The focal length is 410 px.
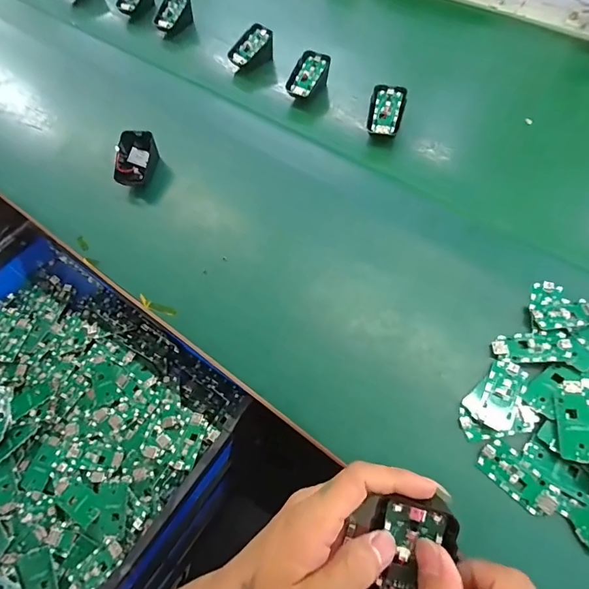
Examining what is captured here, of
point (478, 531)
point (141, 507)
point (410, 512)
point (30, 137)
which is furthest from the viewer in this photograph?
point (30, 137)

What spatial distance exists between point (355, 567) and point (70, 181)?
54.7 cm

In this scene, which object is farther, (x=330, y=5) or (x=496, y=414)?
(x=330, y=5)

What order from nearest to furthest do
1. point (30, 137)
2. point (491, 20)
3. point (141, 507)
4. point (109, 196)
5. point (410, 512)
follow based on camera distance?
point (410, 512)
point (141, 507)
point (109, 196)
point (30, 137)
point (491, 20)

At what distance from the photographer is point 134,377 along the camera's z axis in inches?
20.35

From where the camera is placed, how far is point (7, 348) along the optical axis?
0.561 m

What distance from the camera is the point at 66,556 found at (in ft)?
1.442

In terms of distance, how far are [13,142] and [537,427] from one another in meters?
0.746

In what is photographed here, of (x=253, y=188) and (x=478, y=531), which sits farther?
(x=253, y=188)

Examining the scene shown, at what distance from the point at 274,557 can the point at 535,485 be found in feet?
0.809

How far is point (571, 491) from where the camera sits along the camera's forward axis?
0.334 metres

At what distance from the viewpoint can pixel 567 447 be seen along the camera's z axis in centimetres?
33.6

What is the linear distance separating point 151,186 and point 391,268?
31.7cm

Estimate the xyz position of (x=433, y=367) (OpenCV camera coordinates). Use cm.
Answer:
(13.4, 7.0, 39.4)

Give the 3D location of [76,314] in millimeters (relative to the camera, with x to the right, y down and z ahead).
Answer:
(-318, 29, 593)

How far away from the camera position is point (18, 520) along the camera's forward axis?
18.32 inches

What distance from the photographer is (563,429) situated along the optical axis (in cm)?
33.9

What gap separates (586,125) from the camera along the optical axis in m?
0.804

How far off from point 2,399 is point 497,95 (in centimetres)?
108.0

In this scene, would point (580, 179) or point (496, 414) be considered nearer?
point (496, 414)

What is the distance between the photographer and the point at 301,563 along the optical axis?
21.1 centimetres

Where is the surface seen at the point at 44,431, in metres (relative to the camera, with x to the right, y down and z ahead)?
(-0.313, 0.171, 0.510)

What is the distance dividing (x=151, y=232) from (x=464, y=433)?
1.339ft
